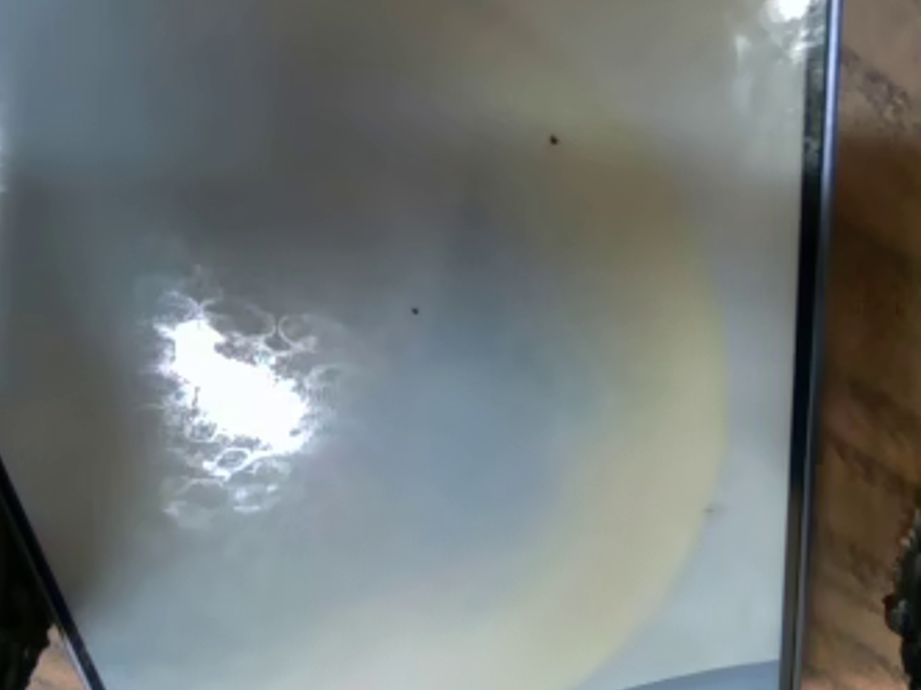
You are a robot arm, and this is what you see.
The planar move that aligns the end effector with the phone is one centimetre to the left and five centimetres up.
